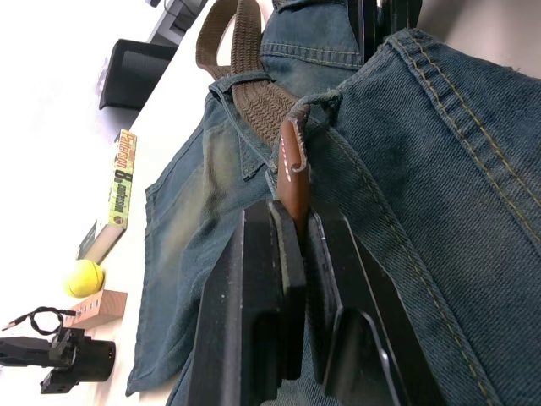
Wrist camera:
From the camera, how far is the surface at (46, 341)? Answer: approx. 391 mm
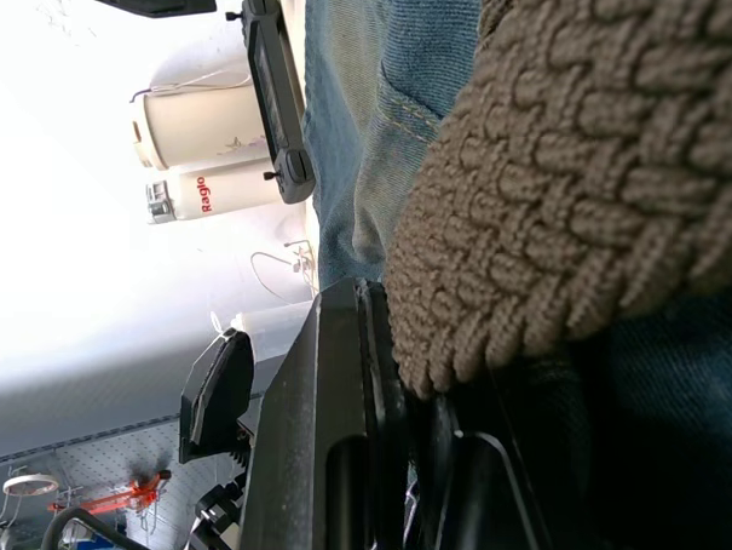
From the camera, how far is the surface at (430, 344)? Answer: approx. 61 mm
